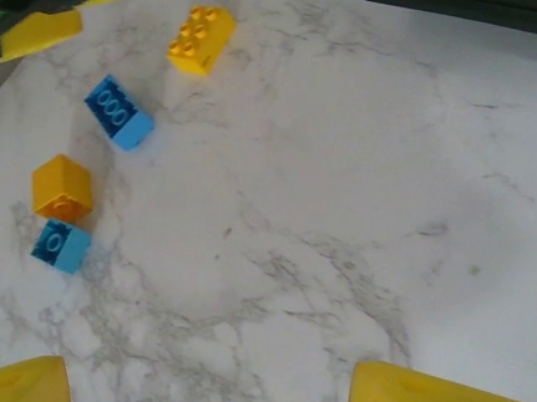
(1) Determine whether the small blue square at (61, 247) must move left or right to become horizontally centred in the image.
A: left
B: right
Solution: B: right
(2) If the robot's other arm moved the yellow cube at (61, 188) into line with this gripper, toward which side of the image would it move it?
A: right
B: left
Solution: A: right
